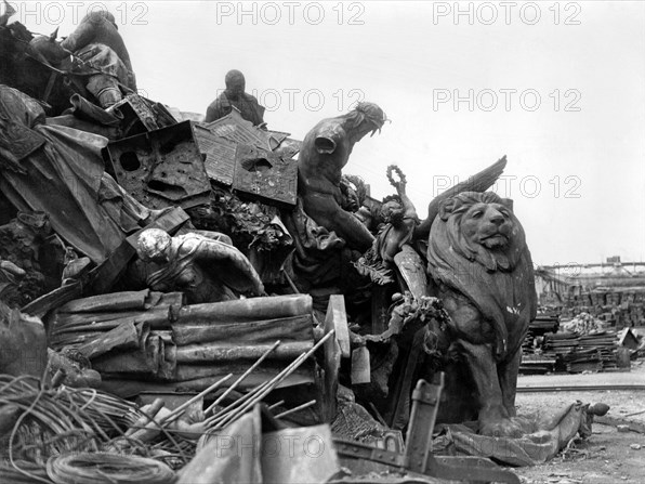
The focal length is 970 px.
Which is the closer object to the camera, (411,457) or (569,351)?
(411,457)

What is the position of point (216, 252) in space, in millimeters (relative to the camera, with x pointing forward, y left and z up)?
(6430, 696, -71)

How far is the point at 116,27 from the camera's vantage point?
9.85 metres

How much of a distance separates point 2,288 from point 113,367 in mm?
777

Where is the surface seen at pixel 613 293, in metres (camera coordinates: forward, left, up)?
(29.47, -8.79, -1.57)

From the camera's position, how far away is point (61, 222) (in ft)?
22.0

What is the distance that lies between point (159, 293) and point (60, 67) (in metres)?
2.86

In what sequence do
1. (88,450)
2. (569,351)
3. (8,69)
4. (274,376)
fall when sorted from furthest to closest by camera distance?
(569,351) > (8,69) > (274,376) > (88,450)

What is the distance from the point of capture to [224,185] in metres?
8.22

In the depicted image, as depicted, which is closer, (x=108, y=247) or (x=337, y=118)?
(x=108, y=247)

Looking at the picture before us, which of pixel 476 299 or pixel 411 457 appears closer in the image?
pixel 411 457

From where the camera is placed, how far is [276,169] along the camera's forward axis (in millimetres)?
8539

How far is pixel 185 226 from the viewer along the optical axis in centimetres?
714

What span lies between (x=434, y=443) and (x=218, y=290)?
1933 millimetres

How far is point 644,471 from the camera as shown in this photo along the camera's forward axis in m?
6.93

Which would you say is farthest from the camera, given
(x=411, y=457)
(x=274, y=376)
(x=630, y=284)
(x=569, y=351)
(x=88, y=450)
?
(x=630, y=284)

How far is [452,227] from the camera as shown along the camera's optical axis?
8.12m

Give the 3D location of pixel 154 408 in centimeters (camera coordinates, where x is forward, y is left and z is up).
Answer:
(507, 88, -87)

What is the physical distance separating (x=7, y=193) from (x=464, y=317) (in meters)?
3.62

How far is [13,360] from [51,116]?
366 cm

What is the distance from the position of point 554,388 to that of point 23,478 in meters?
10.3

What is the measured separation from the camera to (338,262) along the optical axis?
28.7ft

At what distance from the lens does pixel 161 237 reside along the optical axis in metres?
6.25
